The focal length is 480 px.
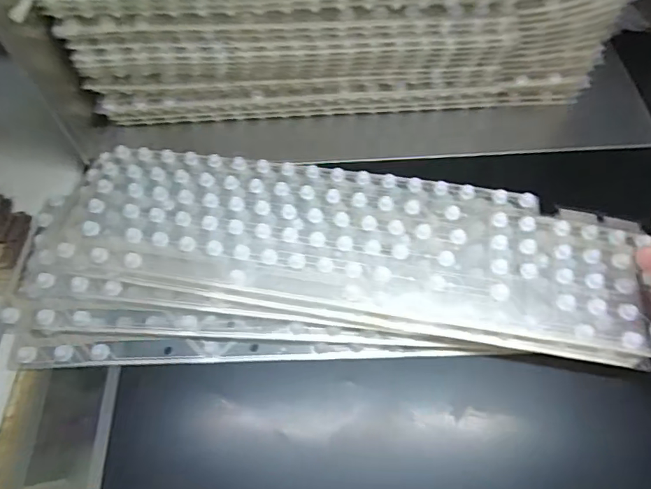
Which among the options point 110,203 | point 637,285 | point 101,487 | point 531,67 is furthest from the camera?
point 531,67

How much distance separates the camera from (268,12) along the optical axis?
34.5cm

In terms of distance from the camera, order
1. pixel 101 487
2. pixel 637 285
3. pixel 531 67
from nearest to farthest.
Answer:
pixel 101 487 → pixel 637 285 → pixel 531 67

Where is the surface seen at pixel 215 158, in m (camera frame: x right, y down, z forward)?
(-0.084, -0.066, 0.374)

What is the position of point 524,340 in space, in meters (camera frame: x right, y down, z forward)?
(0.125, 0.060, 0.295)

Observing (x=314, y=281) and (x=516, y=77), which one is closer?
(x=314, y=281)

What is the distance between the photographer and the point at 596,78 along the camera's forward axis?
455mm

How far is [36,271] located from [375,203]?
0.788 feet

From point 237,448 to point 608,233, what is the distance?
0.937 ft

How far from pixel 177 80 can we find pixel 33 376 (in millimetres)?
239

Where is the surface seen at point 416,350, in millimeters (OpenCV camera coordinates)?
(59, 70, 308)

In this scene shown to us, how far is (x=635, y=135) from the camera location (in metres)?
0.425

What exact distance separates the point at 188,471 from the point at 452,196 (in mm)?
252

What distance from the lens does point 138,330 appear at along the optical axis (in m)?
0.318

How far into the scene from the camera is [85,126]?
0.407m

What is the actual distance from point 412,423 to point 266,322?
4.42 inches

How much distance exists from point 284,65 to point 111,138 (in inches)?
6.53

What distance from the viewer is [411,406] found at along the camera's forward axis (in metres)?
0.289

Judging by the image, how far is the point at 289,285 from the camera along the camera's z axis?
313mm

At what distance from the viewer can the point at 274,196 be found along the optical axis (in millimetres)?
356

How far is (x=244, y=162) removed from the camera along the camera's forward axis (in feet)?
1.219

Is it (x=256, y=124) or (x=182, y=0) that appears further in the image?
(x=256, y=124)

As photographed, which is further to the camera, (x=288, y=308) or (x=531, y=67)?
(x=531, y=67)
